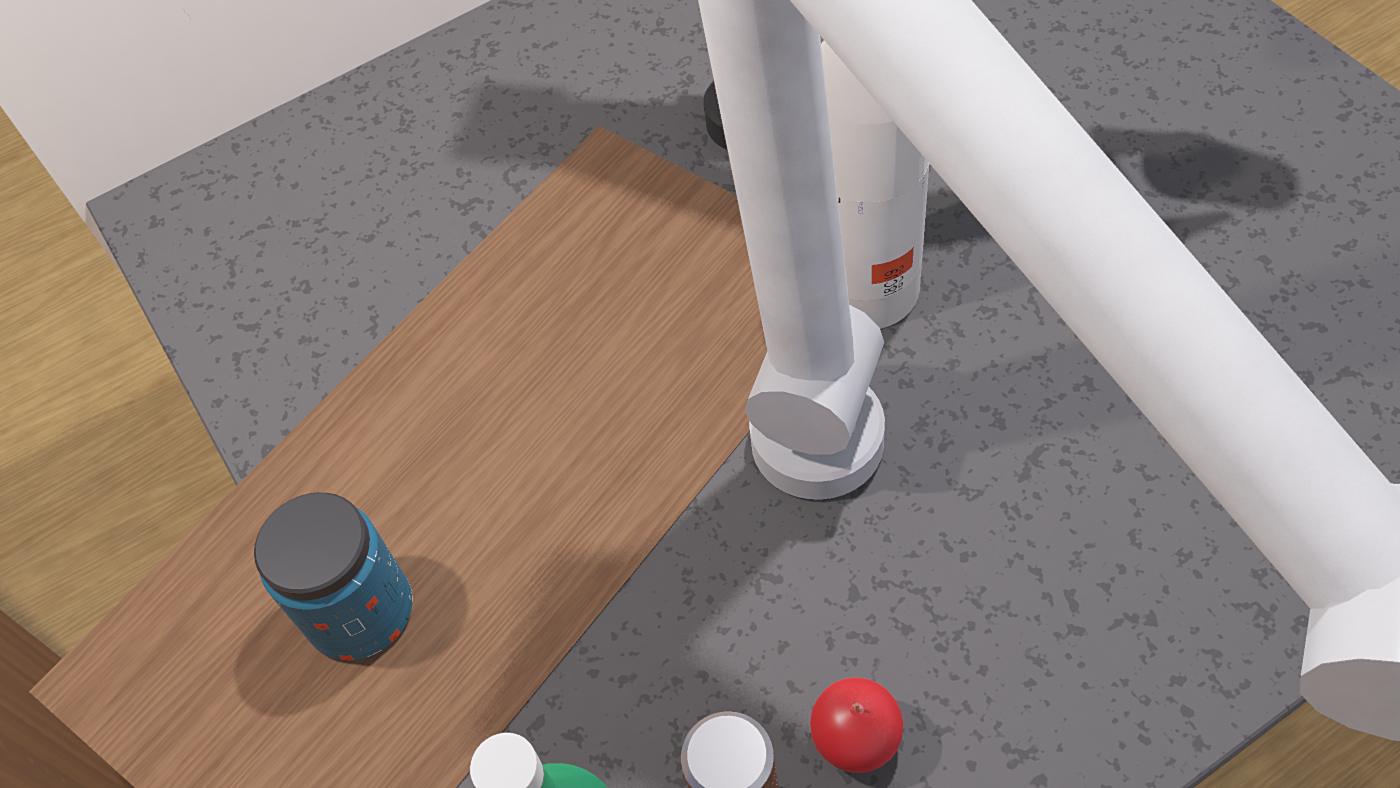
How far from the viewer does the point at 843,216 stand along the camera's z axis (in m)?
0.979

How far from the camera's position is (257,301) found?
1163mm

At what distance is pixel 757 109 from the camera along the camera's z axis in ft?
2.330

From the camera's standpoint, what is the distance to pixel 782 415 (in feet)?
3.068

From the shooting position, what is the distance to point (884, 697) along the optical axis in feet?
2.867

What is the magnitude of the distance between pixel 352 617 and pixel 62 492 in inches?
56.11

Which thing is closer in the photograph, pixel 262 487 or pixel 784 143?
pixel 784 143

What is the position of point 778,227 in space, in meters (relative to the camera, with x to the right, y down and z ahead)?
(0.045, -0.096, 0.786)

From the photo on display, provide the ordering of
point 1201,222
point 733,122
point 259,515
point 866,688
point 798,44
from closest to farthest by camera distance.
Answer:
point 798,44 < point 733,122 < point 866,688 < point 259,515 < point 1201,222

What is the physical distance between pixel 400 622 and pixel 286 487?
166mm

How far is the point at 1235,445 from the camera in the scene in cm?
55.9

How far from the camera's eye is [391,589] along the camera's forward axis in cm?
94.2

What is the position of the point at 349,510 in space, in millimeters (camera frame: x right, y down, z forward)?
(-233, 78, 908)

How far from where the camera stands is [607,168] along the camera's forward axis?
3.963 ft

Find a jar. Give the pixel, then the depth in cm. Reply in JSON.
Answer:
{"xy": [333, 575], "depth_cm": 88.2}

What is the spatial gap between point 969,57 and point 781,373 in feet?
1.241

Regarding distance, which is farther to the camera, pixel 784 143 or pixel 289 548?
pixel 289 548

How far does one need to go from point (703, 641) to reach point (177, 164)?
690mm
